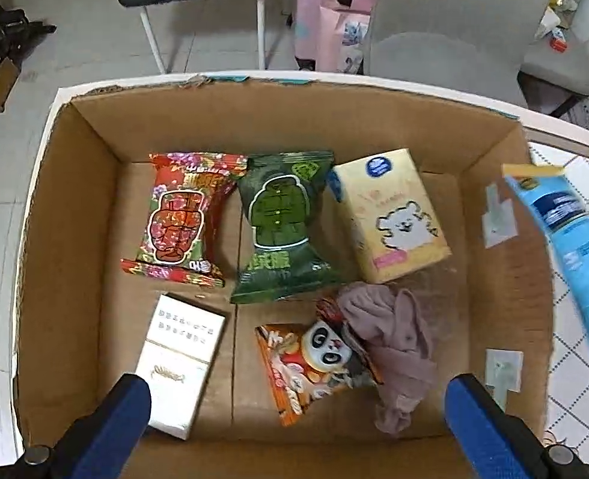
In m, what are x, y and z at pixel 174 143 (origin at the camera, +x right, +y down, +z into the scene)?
(-0.098, -0.080, 0.284)

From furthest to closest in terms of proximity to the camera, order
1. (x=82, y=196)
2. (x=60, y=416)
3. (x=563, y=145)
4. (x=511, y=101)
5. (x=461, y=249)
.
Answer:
(x=511, y=101) → (x=563, y=145) → (x=461, y=249) → (x=82, y=196) → (x=60, y=416)

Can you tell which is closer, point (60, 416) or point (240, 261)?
point (60, 416)

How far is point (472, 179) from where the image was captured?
30.3 cm

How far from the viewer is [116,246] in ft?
0.968

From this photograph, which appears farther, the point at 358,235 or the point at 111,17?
the point at 111,17

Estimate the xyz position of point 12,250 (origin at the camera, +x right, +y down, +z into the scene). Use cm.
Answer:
(-97.8, 1.7, 100.4)

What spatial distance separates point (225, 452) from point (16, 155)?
1.406 m

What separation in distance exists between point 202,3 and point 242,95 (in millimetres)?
1405

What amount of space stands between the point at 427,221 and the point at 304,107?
0.396 feet

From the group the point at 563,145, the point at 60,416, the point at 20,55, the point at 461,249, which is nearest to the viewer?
the point at 60,416

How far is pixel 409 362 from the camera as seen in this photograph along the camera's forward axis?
238mm

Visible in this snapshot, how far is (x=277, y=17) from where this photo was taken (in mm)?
1249

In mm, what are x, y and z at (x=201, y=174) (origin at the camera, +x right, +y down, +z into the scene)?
(-73, -52, 281)

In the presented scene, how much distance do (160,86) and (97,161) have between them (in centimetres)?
9.7

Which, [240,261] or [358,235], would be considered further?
[240,261]

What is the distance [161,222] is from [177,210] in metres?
0.016

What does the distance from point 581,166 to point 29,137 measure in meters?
1.584

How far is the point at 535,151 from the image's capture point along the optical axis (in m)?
0.348

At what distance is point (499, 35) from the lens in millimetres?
668

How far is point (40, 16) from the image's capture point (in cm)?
126.2

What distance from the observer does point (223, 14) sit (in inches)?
49.23

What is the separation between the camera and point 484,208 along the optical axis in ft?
0.923
